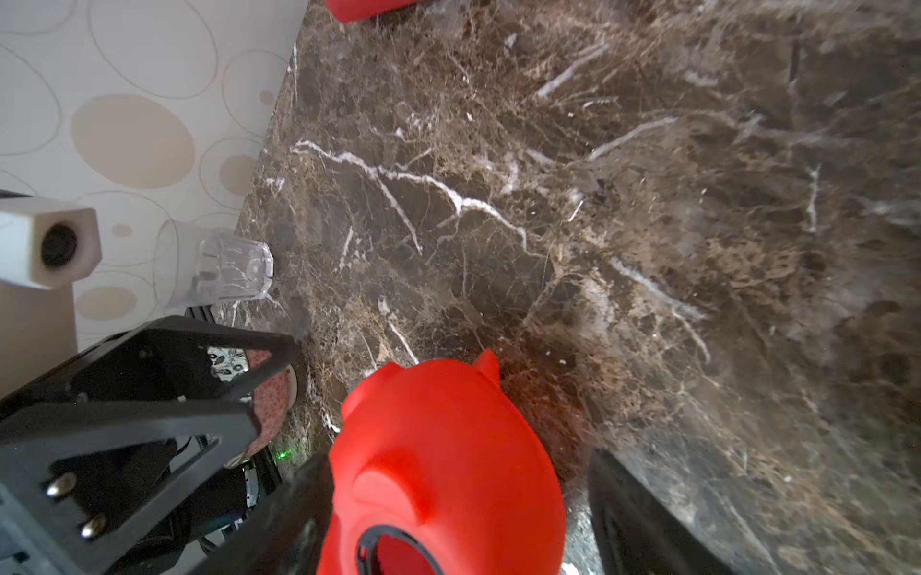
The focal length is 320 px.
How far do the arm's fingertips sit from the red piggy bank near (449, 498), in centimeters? 2.6 cm
